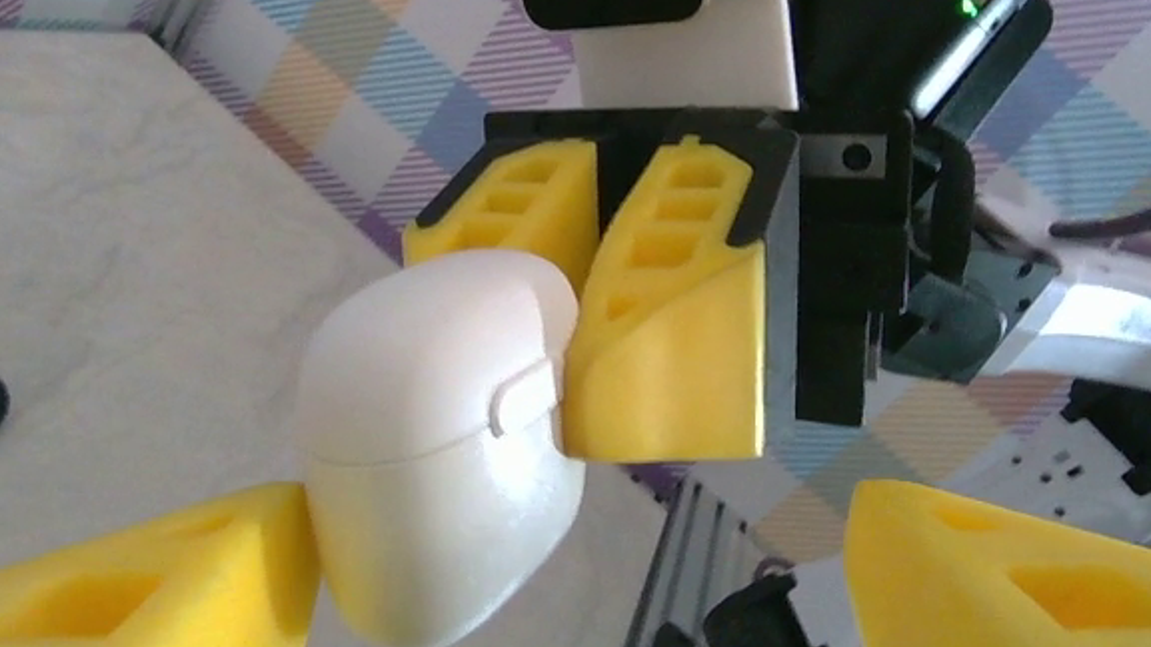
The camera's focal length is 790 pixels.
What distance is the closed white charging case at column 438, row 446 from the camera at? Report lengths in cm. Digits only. 8.3
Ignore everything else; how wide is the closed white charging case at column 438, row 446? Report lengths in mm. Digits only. 31
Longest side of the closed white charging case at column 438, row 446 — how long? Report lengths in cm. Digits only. 4.5
